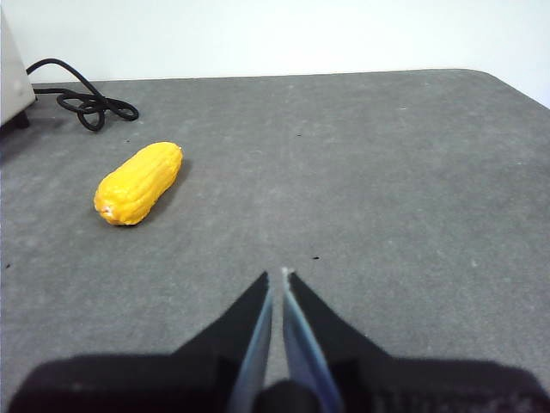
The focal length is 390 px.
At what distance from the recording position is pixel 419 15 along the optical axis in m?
0.668

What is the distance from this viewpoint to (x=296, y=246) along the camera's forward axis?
1.055ft

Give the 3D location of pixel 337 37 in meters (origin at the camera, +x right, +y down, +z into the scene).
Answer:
(0.098, -0.297, 0.688)

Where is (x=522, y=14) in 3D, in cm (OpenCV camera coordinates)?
(41.4, -33.0, 66.7)

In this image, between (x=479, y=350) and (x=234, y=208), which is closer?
(x=479, y=350)

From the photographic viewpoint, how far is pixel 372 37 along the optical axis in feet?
2.259

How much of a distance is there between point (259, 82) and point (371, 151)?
31.6 cm

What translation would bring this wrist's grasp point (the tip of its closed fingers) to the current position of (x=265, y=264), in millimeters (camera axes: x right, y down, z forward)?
(-13, 21, 171)

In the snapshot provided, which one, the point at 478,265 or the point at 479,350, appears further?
the point at 478,265

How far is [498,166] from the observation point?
422 mm

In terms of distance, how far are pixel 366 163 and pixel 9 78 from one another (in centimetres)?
46.1

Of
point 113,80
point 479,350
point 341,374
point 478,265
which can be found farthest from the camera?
point 113,80

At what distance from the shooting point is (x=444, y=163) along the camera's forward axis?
431 millimetres

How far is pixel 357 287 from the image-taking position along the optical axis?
282 mm

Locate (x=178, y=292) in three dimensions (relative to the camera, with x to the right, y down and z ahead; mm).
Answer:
(-76, 63, 283)

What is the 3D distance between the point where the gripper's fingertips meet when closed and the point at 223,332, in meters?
0.049

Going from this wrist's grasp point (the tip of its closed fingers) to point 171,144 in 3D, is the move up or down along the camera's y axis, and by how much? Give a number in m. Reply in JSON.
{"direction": "up", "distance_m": 0.090}

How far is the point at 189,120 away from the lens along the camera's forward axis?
1.821 feet

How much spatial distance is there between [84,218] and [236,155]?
178mm

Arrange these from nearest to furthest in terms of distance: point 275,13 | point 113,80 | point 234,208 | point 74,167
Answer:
point 234,208
point 74,167
point 275,13
point 113,80

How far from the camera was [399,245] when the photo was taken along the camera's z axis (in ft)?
1.049

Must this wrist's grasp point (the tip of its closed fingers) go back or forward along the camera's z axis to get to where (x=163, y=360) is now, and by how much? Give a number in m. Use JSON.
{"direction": "back", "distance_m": 0.078}

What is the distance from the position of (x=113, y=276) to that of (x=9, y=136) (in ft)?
1.158

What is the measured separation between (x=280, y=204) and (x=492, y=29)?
1.880 feet

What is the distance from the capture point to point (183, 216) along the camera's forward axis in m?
0.360

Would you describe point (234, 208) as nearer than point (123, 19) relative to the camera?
Yes

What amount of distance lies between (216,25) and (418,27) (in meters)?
0.350
